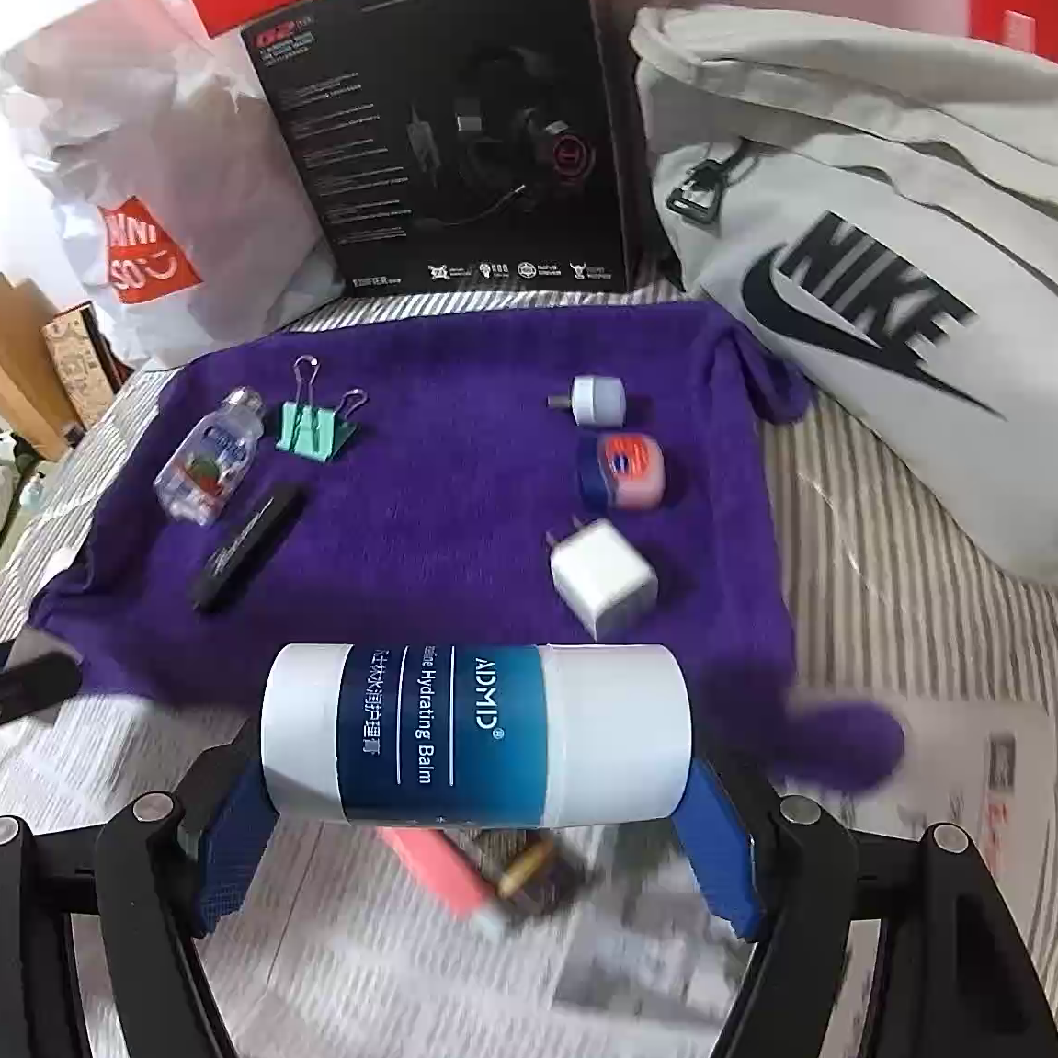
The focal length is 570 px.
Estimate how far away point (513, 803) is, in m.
0.09
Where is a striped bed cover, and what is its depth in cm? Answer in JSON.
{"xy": [896, 600], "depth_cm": 18.2}
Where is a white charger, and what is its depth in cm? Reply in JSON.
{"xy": [600, 574], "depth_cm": 18.8}
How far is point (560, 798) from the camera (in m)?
0.09
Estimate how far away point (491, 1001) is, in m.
0.14
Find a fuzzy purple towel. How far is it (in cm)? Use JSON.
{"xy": [416, 538], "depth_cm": 24.7}
